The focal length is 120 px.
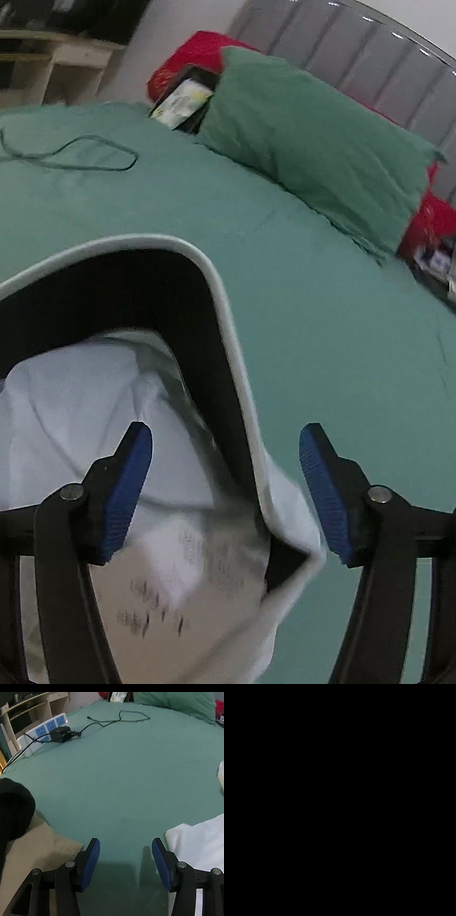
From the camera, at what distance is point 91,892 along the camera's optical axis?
0.353 ft

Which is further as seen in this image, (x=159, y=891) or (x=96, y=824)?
(x=96, y=824)

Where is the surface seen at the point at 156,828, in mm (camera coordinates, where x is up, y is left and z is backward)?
(-30, -55, -145)

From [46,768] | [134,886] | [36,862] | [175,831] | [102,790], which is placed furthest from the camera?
[46,768]

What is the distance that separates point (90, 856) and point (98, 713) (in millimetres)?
635

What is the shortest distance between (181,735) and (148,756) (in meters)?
0.200

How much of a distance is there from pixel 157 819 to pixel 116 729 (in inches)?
12.38

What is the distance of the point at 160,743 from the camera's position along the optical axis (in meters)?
0.271

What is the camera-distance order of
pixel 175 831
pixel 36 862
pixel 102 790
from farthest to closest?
pixel 102 790 → pixel 175 831 → pixel 36 862

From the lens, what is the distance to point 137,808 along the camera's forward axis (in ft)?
0.536

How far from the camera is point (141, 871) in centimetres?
11.7

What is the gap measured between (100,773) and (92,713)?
51.2 centimetres

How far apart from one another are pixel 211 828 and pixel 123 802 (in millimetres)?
133

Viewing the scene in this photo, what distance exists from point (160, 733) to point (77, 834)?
1.158 ft

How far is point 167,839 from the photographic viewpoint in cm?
13.3

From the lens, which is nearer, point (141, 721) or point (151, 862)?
point (151, 862)

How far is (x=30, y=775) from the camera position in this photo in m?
0.230

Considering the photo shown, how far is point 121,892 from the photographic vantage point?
0.347 ft

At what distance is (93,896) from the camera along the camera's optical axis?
0.105 m

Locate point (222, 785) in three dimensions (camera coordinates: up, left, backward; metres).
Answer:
(0.042, -0.225, -0.177)

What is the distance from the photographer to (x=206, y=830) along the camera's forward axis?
0.414 ft

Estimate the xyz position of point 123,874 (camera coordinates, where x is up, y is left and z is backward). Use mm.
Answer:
(-76, -11, -117)

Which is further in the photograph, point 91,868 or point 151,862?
point 151,862
